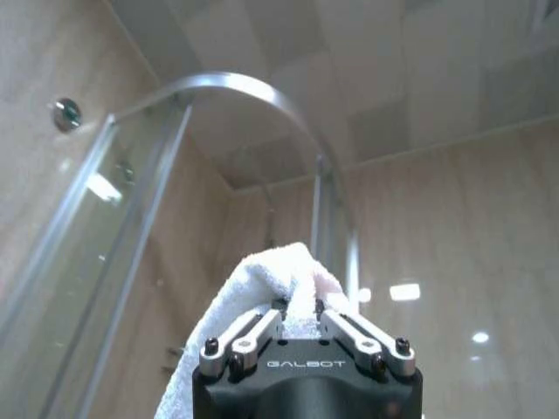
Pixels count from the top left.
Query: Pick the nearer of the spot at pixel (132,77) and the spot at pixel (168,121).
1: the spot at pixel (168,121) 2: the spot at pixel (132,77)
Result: 1
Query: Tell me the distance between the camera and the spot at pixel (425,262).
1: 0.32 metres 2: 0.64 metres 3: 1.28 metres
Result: 3
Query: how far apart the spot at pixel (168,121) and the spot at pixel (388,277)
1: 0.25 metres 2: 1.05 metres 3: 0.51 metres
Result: 2
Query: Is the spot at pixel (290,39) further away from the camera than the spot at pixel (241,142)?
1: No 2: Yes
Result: 1
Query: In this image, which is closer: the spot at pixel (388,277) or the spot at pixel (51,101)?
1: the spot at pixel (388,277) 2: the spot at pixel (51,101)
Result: 2
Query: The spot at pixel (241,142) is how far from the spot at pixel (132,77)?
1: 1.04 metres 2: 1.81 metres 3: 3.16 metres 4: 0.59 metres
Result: 4
